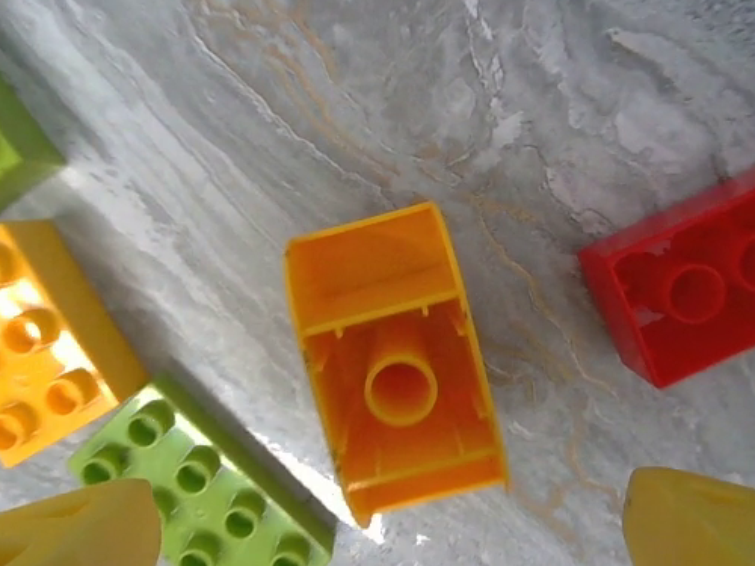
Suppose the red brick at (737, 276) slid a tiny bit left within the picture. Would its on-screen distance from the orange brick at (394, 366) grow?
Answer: no
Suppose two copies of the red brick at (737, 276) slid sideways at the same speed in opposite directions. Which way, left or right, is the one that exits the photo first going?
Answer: right
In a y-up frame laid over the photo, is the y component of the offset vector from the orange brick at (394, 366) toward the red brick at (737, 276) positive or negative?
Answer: positive
